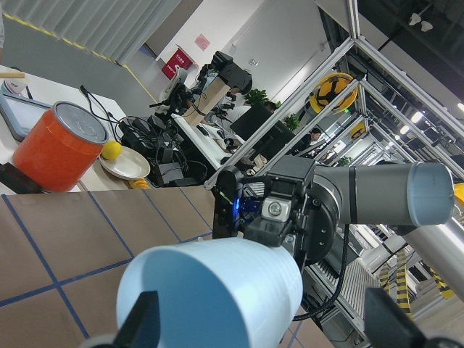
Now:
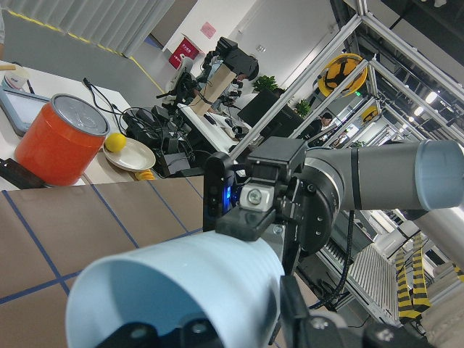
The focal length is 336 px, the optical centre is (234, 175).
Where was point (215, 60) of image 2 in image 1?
[210, 73]
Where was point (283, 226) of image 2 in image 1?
[293, 236]
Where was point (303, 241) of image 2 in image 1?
[308, 251]
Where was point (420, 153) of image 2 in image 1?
[412, 174]
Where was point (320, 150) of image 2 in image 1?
[320, 167]
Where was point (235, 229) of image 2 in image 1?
[261, 236]
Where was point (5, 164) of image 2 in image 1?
[3, 169]
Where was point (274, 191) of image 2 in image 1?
[291, 204]
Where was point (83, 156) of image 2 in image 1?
[81, 163]
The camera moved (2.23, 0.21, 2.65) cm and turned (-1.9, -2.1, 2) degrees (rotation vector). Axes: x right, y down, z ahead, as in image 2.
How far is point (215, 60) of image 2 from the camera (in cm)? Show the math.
Same point in image 1: (210, 73)
Lens distortion: small
With the camera's turn undone = (210, 73) rotated by (1.9, 2.1, -2) degrees = (218, 62)
Parallax in x = 218 - 215 = 3 px, too small to triangulate
Depth by eye: about 232.0 cm
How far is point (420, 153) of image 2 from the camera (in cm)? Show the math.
Same point in image 1: (412, 174)
Lens distortion: small
With the camera's turn undone = (412, 174) rotated by (1.9, 2.1, -2) degrees = (428, 156)
Parallax in x = 428 - 420 = 8 px, too small to triangulate
Depth by eye: about 35.1 cm
